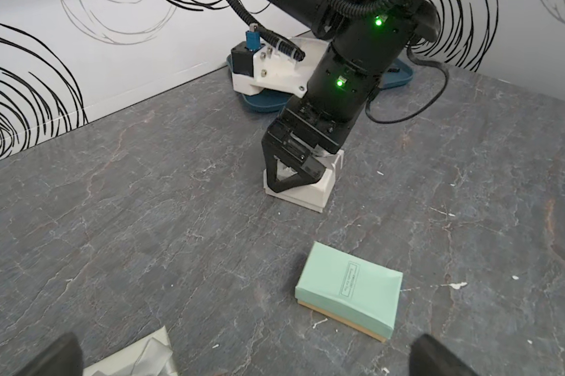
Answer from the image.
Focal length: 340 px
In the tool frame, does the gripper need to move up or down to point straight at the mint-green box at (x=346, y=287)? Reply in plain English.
In the gripper's own frame, the vertical direction toward the mint-green box at (x=346, y=287) is down.
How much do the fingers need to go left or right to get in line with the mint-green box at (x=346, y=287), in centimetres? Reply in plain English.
Compared with the fingertips, the mint-green box at (x=346, y=287) sits off to the side by 8.4 centimetres right.
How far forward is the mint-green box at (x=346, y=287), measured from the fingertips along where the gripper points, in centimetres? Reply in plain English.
The mint-green box at (x=346, y=287) lies ahead of the gripper tips, along the gripper axis, by 14.7 centimetres.
